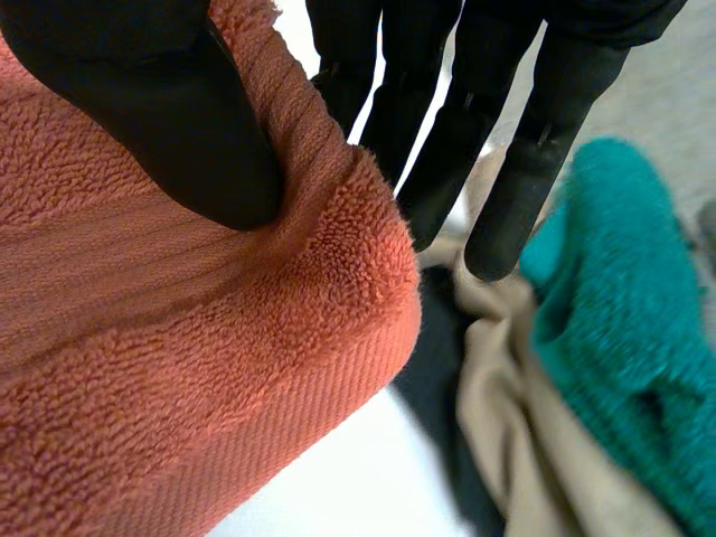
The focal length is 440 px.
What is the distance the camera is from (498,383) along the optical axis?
180 mm

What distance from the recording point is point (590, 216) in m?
0.183

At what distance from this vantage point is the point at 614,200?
0.619ft

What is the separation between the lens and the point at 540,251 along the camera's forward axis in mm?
190

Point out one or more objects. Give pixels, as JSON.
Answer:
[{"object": "teal cloth", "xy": [627, 337]}, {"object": "towel", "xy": [169, 337]}, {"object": "beige cloth", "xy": [503, 424]}]

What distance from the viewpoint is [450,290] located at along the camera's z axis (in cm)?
22.2
